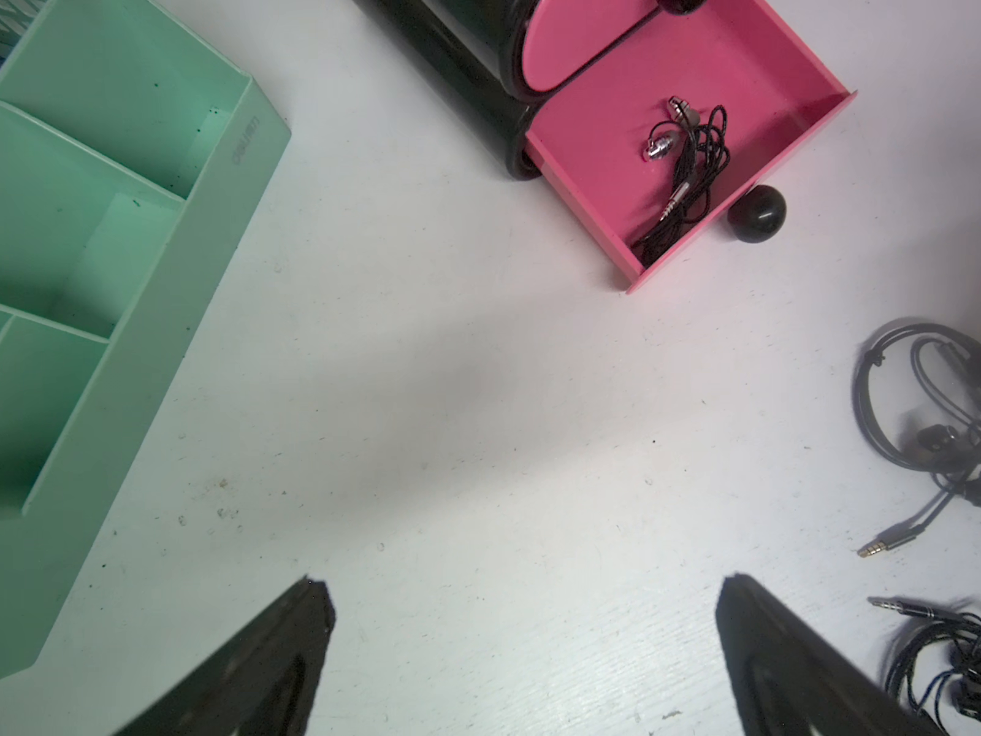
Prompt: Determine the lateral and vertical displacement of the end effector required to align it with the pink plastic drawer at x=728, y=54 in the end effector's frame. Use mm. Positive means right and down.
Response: (136, -136)

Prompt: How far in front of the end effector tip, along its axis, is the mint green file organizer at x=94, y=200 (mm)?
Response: 187

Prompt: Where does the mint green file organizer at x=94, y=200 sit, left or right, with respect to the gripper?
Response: left

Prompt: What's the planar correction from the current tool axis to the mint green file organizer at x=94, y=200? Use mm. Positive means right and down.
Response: (-247, -60)

